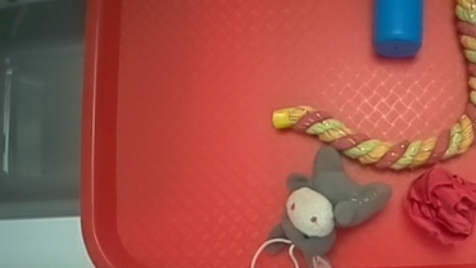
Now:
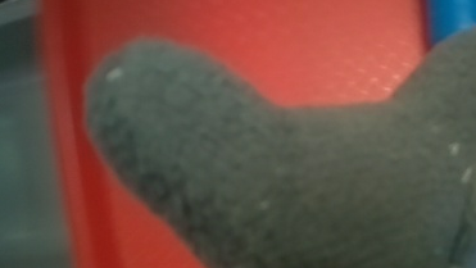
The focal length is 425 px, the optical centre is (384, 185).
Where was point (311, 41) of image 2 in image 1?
[288, 36]
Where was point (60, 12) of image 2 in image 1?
out of view
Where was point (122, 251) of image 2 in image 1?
[122, 177]
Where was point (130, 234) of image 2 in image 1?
[130, 164]
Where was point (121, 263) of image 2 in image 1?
[119, 186]
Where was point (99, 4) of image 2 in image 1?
out of view
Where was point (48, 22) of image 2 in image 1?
out of view
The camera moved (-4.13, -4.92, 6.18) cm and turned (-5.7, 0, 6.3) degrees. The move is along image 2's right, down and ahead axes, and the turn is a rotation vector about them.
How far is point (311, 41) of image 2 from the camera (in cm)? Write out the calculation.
Match in image 1: (288, 36)
Lens distortion: small
Corrected for the turn = (288, 36) rotated by (5.7, 0, -6.3) degrees = (265, -1)
Disparity in x = 265 − 311 = -46 px
Pixels from centre = 265 − 384 = -119 px
Depth = (focal length × move right − pixels from centre × move ahead) / disparity = (425 × (-4.13) − (-119) × 6.18) / (-46) = (-1755.25 − (-735.42)) / (-46) = -1019.83 / (-46) = 22.2 cm
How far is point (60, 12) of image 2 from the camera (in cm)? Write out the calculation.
Match in image 1: out of view, so can't triangulate
Depth ≈ 20.9 cm
